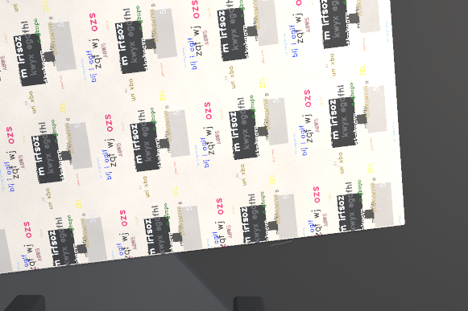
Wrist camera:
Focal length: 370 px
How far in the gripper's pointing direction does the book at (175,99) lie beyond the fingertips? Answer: 7.5 cm.
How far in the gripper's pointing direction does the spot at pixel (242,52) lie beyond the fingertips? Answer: 7.6 cm.
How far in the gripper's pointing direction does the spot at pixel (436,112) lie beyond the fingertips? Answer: 9.1 cm.
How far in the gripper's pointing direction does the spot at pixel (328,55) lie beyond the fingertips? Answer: 7.7 cm.
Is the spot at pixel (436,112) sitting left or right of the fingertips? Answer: Right.
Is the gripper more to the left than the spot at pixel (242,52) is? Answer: Yes.
